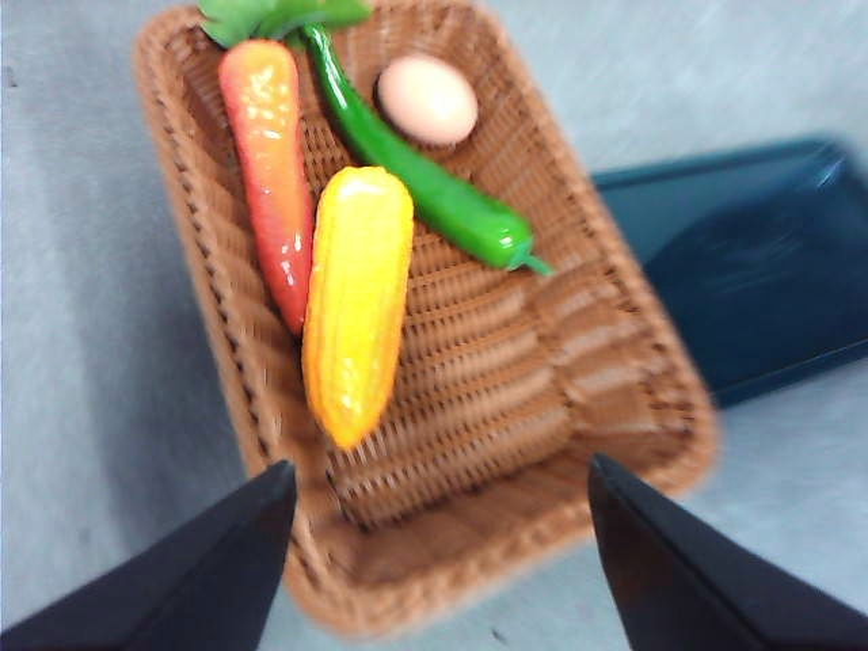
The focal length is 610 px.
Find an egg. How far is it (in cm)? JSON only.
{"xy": [427, 99], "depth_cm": 34.7}
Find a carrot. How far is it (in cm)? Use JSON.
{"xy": [270, 178], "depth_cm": 29.0}
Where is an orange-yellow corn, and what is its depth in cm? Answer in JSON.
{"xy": [354, 305], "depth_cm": 27.2}
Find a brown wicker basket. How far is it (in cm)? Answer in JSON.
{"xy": [503, 393], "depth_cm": 32.3}
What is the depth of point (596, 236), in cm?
31.4
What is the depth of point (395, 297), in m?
0.282
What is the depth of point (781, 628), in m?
0.067
